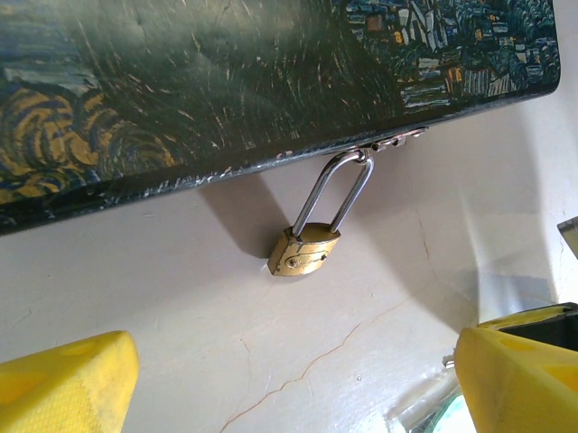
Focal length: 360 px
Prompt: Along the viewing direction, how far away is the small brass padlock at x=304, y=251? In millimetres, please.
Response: approximately 163mm

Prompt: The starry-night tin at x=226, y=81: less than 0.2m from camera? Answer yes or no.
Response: yes

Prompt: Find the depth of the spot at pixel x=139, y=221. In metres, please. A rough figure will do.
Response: approximately 0.14m

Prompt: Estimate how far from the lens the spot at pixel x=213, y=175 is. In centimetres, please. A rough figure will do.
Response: approximately 7cm

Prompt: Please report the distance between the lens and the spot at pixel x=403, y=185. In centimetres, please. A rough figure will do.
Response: approximately 24cm

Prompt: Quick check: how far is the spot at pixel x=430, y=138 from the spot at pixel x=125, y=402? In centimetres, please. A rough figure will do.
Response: approximately 24cm

